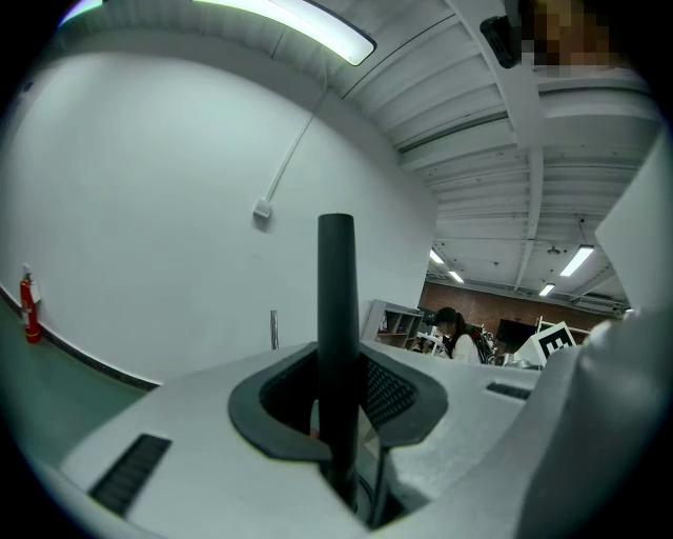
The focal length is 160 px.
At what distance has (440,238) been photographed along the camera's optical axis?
10.758 feet

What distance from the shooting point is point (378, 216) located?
1.371 metres

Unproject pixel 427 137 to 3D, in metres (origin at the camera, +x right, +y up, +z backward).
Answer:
(0.898, 1.300, -1.181)

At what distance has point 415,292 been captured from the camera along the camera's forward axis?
74.70 inches

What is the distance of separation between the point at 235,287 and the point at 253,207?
46.5 centimetres

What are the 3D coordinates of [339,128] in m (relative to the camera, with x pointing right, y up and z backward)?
(0.019, 1.141, -1.054)

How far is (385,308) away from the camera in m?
1.258

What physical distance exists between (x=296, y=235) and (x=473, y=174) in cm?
209.7

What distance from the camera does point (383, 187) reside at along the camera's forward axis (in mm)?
1384

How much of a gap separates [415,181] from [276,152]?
5.467 ft

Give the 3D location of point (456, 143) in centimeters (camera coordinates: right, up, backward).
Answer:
(108.1, 112.3, -100.2)

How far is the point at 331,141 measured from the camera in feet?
3.392

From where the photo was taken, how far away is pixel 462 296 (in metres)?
5.509

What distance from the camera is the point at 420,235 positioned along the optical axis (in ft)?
6.011

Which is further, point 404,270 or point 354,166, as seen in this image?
point 404,270

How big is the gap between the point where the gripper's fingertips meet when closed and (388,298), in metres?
1.575

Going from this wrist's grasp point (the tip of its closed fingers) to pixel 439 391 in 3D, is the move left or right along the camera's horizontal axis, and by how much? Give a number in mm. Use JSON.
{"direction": "right", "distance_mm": 32}

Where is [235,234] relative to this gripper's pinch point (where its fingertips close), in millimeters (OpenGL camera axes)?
(-565, 239, -663)

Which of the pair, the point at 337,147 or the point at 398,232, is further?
the point at 398,232

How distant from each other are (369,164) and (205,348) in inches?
72.46

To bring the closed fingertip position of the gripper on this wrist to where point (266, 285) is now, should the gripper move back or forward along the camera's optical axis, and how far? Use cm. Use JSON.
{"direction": "forward", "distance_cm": 79.0}

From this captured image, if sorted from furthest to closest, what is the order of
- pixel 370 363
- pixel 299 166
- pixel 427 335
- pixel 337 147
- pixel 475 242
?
1. pixel 427 335
2. pixel 475 242
3. pixel 337 147
4. pixel 299 166
5. pixel 370 363

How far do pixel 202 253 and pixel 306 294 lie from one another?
0.672 metres

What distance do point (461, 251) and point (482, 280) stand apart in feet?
9.048

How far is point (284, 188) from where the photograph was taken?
2.942 ft

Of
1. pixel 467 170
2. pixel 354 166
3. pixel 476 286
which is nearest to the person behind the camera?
pixel 354 166
